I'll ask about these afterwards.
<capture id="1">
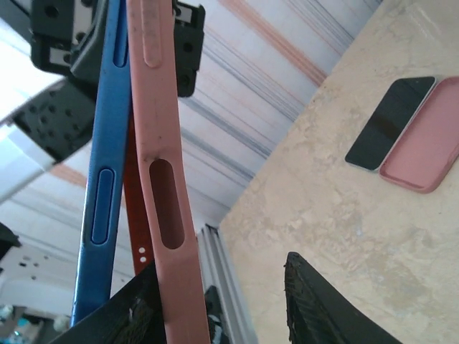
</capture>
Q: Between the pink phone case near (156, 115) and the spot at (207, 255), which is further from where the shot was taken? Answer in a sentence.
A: As for the spot at (207, 255) and the pink phone case near (156, 115), the farther away is the spot at (207, 255).
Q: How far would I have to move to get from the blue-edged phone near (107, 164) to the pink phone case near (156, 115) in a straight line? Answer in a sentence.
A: The Euclidean distance from the blue-edged phone near (107, 164) to the pink phone case near (156, 115) measures 2.6 centimeters.
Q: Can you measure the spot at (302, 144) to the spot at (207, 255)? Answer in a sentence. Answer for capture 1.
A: The 3D distance between the spot at (302, 144) and the spot at (207, 255) comes to 33.5 centimeters.
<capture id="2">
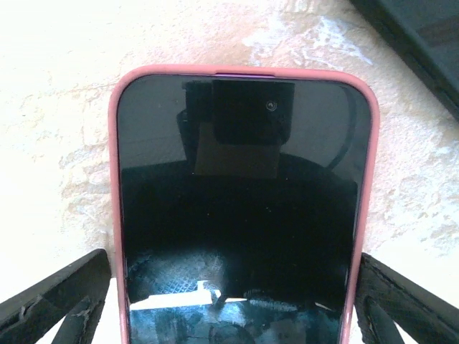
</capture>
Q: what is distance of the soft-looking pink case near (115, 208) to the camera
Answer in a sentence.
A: The depth of the soft-looking pink case near (115, 208) is 8.1 centimeters.
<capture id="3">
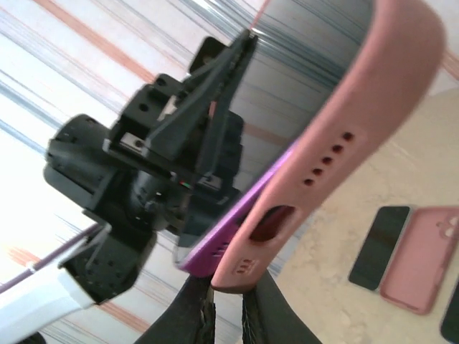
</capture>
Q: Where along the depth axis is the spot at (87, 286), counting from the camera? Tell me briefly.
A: The spot at (87, 286) is at a depth of 26.9 centimeters.
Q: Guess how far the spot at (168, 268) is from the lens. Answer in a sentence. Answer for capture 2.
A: The distance between the lens and the spot at (168, 268) is 8.4 centimeters.
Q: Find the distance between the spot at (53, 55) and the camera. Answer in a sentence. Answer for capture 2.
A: The camera sees the spot at (53, 55) at a depth of 8.3 centimeters.
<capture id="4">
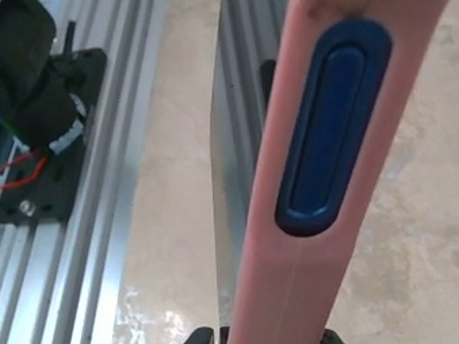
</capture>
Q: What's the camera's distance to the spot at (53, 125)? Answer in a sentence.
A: In camera coordinates, the spot at (53, 125) has a depth of 47.7 centimeters.
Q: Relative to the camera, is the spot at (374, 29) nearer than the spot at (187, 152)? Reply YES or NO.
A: YES
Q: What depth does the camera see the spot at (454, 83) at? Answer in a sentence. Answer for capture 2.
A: The distance from the camera to the spot at (454, 83) is 7.7 centimeters.
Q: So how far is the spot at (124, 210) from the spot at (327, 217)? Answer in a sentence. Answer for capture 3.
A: Taking depth into account, the spot at (124, 210) and the spot at (327, 217) are 52.3 centimeters apart.
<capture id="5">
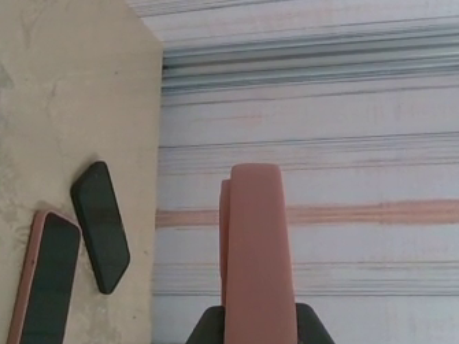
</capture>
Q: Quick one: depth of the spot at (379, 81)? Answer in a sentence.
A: Looking through the camera, the spot at (379, 81) is about 83.8 centimeters away.
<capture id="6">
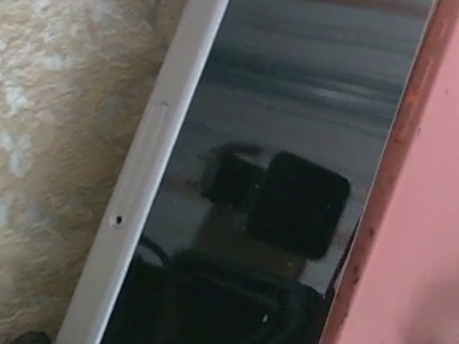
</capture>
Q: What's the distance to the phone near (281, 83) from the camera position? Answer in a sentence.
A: The phone near (281, 83) appears at a camera distance of 11.5 centimeters.
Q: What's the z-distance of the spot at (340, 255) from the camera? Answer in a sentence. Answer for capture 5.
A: The z-distance from the camera to the spot at (340, 255) is 80.6 centimeters.
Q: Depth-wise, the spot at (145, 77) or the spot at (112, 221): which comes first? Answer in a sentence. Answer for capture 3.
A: Measured from the camera, the closer of the spot at (145, 77) and the spot at (112, 221) is the spot at (112, 221).
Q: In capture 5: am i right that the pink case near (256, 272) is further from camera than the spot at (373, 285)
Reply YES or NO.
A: NO
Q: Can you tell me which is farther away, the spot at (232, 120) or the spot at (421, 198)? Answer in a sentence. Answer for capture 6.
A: Between the spot at (232, 120) and the spot at (421, 198), the more distant from the lens is the spot at (421, 198).
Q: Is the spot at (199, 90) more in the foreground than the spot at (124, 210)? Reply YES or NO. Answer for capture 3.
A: YES
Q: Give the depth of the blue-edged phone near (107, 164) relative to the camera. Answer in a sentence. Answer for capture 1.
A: The range from the camera to the blue-edged phone near (107, 164) is 8.5 centimeters.
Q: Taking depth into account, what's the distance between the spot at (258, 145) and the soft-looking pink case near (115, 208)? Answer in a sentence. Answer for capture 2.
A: The actual distance between the spot at (258, 145) and the soft-looking pink case near (115, 208) is close to 4.5 centimeters.
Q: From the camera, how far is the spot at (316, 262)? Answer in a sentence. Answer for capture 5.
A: By my estimate, the spot at (316, 262) is 81.2 centimeters from the camera.
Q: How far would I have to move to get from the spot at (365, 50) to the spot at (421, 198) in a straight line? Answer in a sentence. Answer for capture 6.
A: The 3D distance between the spot at (365, 50) and the spot at (421, 198) comes to 5.8 centimeters.
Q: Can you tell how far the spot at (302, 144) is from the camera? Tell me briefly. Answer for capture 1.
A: The spot at (302, 144) sits 57.0 centimeters from the camera.
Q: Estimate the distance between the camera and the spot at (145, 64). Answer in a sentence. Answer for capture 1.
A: The z-distance from the camera to the spot at (145, 64) is 7.2 centimeters.
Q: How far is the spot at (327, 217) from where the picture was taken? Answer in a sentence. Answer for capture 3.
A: Measured from the camera, the spot at (327, 217) is 65.8 centimeters away.
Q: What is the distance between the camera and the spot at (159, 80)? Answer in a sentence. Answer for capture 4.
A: Relative to the camera, the spot at (159, 80) sits at a depth of 52.5 centimeters.
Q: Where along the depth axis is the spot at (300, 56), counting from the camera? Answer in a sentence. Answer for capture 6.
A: Seen from the camera, the spot at (300, 56) lies at a depth of 11.7 centimeters.
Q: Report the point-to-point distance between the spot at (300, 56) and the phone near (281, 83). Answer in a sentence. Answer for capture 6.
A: The spot at (300, 56) and the phone near (281, 83) sit about 0.7 centimeters from each other.
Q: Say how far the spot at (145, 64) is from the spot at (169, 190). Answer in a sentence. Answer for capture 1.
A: In the real scene, the spot at (145, 64) and the spot at (169, 190) are separated by 3.3 centimeters, point to point.
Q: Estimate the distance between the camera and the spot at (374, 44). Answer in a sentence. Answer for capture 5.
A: The range from the camera to the spot at (374, 44) is 82.2 centimeters.
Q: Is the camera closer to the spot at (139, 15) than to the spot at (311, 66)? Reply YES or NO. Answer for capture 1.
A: YES
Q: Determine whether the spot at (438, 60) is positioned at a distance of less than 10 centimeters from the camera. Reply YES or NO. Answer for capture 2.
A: YES
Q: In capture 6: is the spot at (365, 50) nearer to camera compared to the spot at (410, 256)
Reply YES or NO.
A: YES
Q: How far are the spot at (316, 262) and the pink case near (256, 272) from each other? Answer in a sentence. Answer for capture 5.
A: The direct distance between the spot at (316, 262) and the pink case near (256, 272) works out to 74.6 centimeters.
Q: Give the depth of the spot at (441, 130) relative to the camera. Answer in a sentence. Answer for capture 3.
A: Along the camera's viewing axis, the spot at (441, 130) is 50.1 centimeters out.
